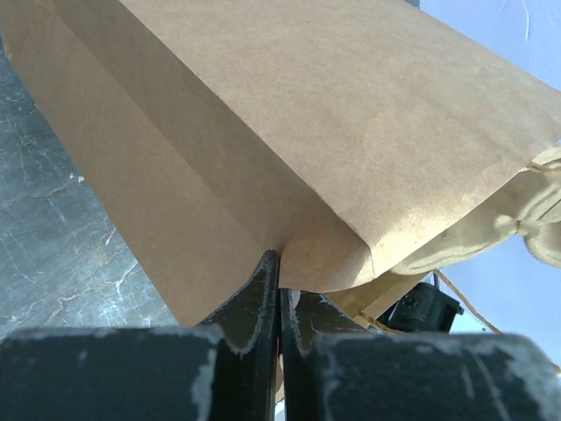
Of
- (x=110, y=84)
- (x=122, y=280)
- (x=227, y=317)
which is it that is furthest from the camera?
(x=122, y=280)

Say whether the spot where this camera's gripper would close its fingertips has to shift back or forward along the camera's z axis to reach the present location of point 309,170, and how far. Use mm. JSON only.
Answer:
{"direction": "back", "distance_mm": 39}

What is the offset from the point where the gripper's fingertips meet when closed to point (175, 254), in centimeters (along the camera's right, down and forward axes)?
(-4.6, 0.1, 2.0)

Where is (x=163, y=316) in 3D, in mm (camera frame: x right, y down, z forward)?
(-119, 107, 384)

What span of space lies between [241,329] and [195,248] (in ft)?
0.29

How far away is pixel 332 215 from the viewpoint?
10.3 cm

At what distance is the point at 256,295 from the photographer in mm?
98

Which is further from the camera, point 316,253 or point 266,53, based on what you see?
point 266,53

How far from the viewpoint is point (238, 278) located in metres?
0.15

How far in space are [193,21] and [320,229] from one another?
10.4 centimetres

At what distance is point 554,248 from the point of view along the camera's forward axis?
9.89 inches

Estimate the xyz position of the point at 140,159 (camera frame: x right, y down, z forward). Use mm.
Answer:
(-63, -23, 170)

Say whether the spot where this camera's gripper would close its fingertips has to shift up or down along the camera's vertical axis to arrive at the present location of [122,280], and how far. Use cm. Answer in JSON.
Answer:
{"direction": "down", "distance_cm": 4.6}

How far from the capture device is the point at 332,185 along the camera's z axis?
0.11m

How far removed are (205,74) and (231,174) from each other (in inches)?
1.41

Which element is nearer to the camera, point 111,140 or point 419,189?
point 419,189

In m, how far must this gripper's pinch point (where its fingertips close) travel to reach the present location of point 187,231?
0.04

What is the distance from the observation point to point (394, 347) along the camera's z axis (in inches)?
1.27

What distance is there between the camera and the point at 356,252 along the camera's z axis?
0.10m

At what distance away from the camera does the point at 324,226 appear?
10.6 centimetres

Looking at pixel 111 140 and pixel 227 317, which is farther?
pixel 111 140

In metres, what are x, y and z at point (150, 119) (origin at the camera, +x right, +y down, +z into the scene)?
(-0.054, -0.038, 0.159)

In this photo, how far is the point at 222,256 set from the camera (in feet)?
0.49

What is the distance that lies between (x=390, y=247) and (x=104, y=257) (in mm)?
305

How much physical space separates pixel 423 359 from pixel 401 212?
0.258ft

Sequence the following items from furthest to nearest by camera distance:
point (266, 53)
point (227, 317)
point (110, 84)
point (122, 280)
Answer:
1. point (122, 280)
2. point (110, 84)
3. point (266, 53)
4. point (227, 317)

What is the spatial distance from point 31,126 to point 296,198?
0.28 m
